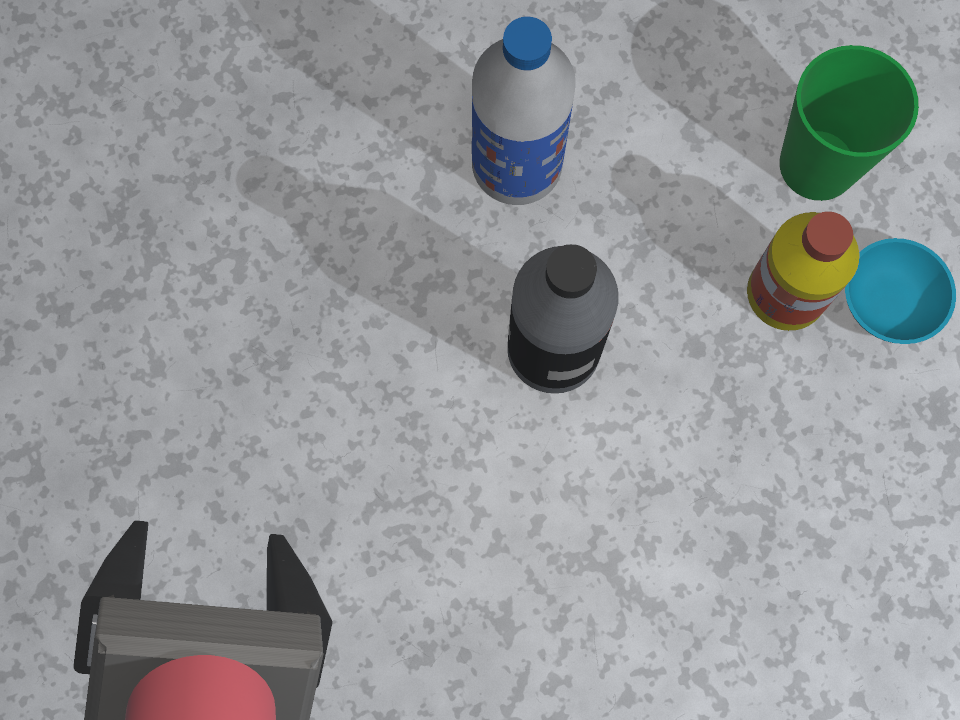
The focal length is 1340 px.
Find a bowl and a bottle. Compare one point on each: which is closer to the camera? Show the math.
Bowl: at (901, 291), depth ~ 97.6 cm
Bottle: at (521, 113), depth ~ 86.1 cm
Depths: 86.1 < 97.6
Closer to the camera: bottle
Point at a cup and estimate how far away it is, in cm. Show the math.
Location: (848, 117)
Edge pixels: (780, 168), (900, 64)
Size in the image = sqrt((900 - 780)**2 + (168 - 64)**2) = 159 px
True size ~ 11.5 cm
Distance from the camera = focal length * true size / size in the image = 1340 * 11.5 / 159 = 96.9 cm
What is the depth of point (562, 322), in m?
0.827
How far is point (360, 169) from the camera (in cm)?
100.2
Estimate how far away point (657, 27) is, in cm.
103.5
